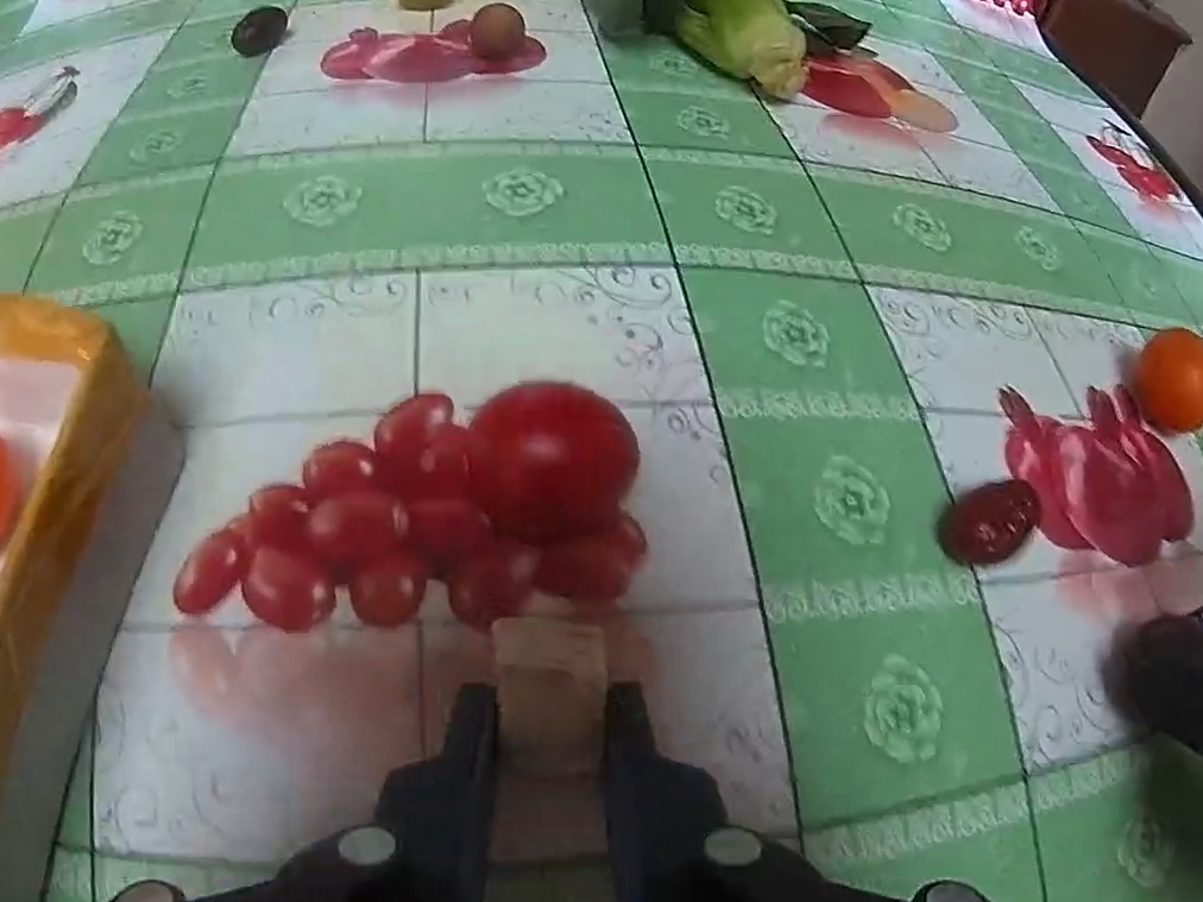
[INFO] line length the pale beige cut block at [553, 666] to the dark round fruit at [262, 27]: 28 cm.
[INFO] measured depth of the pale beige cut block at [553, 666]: 11 cm.
